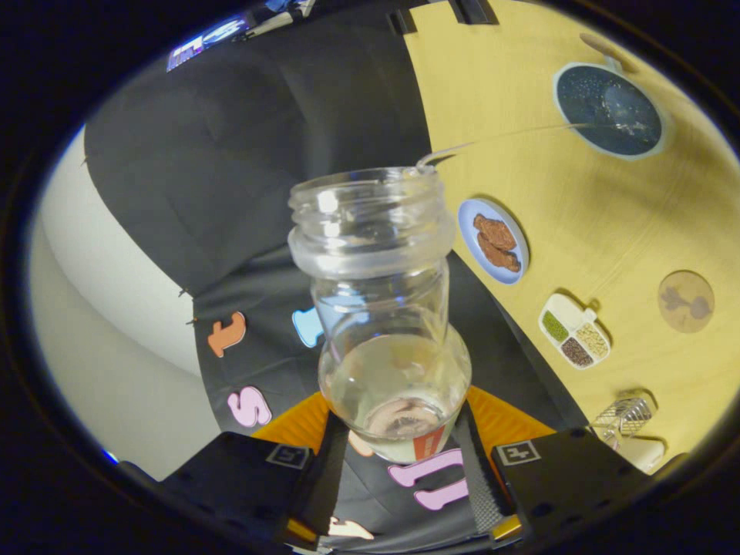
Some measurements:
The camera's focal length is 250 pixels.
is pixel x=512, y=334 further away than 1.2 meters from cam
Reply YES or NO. NO
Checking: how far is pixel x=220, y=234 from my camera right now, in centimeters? roughly 81.9 centimeters
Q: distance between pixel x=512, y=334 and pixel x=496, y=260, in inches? roughly 12.8 inches
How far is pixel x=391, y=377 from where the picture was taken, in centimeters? roughly 8.6 centimeters
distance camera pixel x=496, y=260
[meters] roughly 0.448 meters
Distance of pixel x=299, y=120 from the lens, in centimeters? roughly 58.0 centimeters
